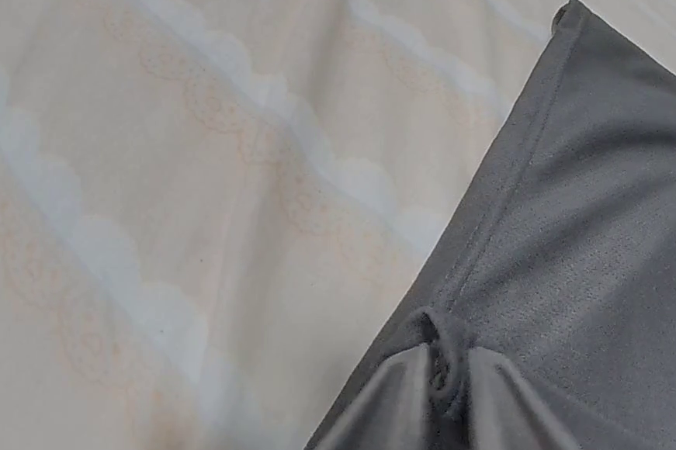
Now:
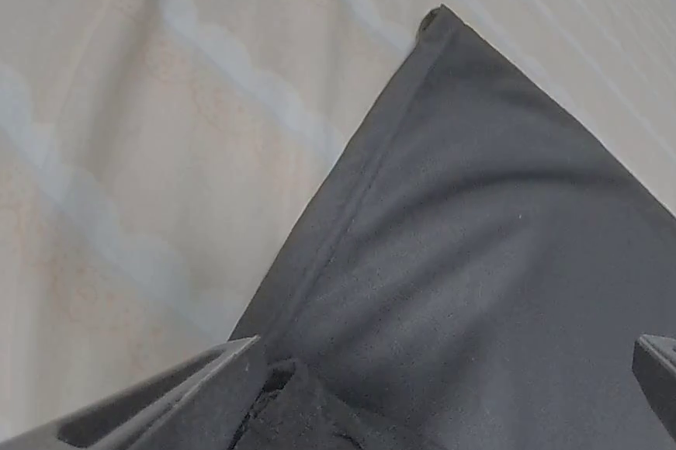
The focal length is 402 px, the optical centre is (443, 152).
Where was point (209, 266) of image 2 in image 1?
[412, 187]
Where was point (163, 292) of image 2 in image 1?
[371, 205]
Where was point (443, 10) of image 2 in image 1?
[573, 2]
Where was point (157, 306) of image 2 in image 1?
[366, 216]
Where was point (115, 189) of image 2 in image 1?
[327, 123]
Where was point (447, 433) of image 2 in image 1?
[640, 356]
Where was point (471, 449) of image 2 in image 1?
[664, 377]
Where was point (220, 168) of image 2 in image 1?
[414, 114]
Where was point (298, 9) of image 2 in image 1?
[454, 8]
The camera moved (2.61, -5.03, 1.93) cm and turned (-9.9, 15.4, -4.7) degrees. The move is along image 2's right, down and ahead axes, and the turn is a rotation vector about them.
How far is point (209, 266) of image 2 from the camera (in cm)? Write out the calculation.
In image 1: (412, 187)
Lens distortion: too large to triangulate
Estimated depth ≈ 11.4 cm
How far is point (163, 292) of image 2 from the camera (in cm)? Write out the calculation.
In image 1: (371, 205)
Lens distortion: too large to triangulate
Estimated depth ≈ 10.3 cm
